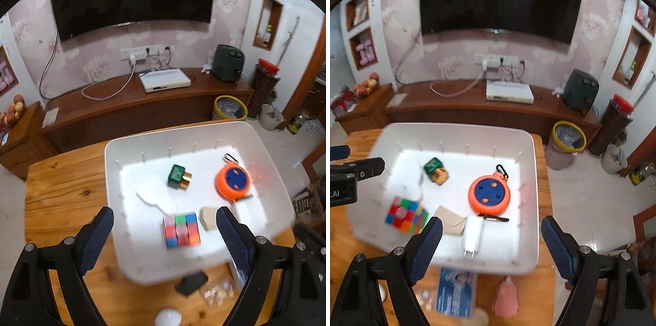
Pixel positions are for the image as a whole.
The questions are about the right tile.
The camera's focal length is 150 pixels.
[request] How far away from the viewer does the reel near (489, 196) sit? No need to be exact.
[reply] 10 inches
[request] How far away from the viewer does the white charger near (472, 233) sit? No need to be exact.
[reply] 8 inches
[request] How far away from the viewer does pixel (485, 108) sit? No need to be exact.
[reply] 37 inches
